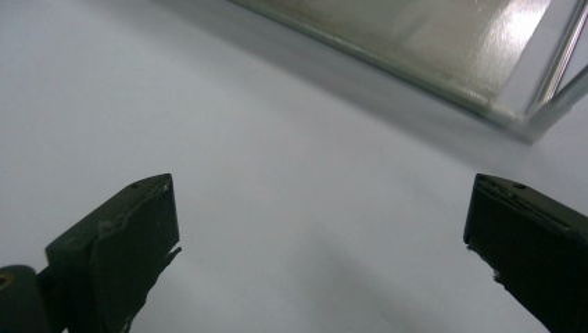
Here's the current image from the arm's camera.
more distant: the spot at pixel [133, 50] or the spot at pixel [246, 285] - the spot at pixel [133, 50]
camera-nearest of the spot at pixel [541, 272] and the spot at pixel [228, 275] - the spot at pixel [541, 272]
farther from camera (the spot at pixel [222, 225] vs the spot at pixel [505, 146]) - the spot at pixel [505, 146]
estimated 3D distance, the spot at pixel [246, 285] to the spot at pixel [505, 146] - 0.17 m
